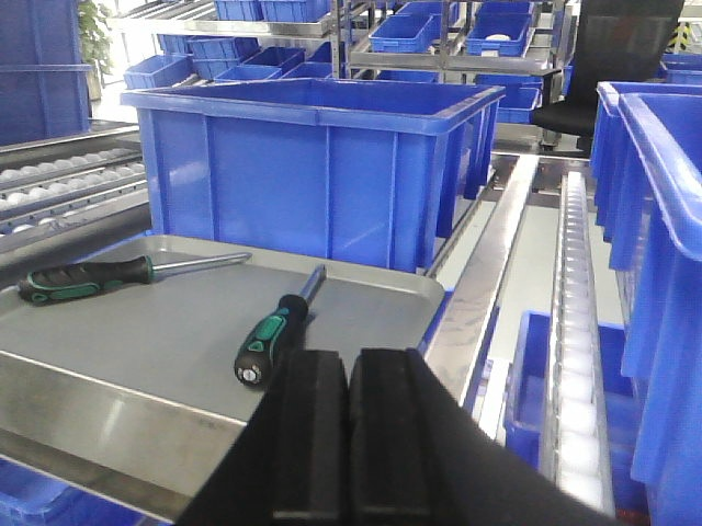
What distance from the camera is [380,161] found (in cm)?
49.2

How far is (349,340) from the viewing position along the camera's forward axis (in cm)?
42.4

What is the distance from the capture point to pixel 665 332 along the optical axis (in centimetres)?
25.4

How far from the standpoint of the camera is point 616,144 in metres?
0.615

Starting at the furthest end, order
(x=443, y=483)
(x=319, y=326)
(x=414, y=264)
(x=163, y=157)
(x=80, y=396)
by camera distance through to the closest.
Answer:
(x=163, y=157)
(x=414, y=264)
(x=319, y=326)
(x=80, y=396)
(x=443, y=483)

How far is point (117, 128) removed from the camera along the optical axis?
127.7cm

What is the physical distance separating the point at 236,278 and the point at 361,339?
0.530ft

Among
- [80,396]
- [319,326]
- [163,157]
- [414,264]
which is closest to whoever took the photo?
[80,396]

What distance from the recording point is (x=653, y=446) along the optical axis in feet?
0.900

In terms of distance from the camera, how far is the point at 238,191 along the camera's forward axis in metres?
0.563

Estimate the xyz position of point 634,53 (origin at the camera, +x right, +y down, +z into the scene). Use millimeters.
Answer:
(1365, -920, 2607)

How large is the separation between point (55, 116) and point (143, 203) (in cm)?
70.4

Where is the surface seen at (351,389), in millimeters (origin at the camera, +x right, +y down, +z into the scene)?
(1, 27, 102)

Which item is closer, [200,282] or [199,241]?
[200,282]

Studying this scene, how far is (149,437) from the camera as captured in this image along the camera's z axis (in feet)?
1.058

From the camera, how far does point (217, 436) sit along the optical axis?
0.302 metres

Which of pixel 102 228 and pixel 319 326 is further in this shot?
pixel 102 228

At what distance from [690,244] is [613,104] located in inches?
19.05

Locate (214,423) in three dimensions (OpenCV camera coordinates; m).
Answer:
(-0.074, 0.098, 0.300)

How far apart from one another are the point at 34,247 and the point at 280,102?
17.06 inches

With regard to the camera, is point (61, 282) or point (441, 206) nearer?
point (61, 282)

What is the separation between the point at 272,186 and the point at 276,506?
490 mm

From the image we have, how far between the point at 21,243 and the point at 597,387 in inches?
21.83
